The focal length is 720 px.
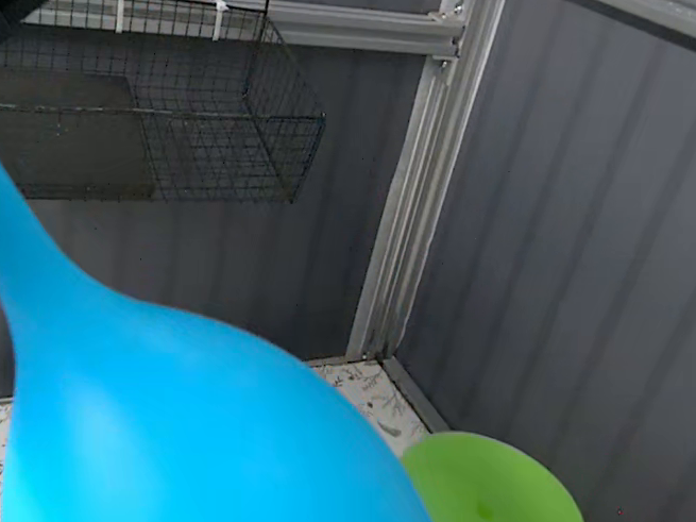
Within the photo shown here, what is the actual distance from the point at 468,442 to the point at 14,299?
0.903 feet

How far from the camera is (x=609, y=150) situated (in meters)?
0.657

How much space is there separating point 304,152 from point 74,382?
2.092 feet

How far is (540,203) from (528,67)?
12.6cm

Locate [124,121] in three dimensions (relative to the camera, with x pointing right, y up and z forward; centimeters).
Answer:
(-18.8, 10.8, 56.7)

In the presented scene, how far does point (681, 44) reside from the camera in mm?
594

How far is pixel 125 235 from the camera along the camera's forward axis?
71.9 centimetres

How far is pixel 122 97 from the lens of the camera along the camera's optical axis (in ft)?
1.934

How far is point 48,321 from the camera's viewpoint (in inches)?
3.80

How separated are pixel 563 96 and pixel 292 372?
628 mm

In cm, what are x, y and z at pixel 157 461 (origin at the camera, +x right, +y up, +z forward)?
(-2.8, -2.7, 10.0)

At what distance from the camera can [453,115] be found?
80.8 centimetres

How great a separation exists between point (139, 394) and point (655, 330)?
599 millimetres

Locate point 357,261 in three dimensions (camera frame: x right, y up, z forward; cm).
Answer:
(0.3, 0.1, 89.3)

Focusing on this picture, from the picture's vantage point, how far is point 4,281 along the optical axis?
0.093m

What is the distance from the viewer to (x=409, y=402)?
85.6 centimetres

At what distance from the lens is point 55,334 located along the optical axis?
9.7cm
